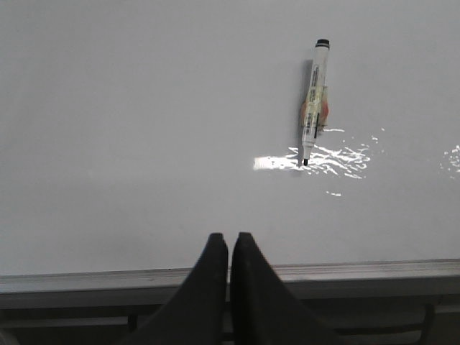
Operator: does the marker located at (312, 123) fall within 42 centimetres of gripper tips
Write 1 for yes and 0 for no.
Robot: 1
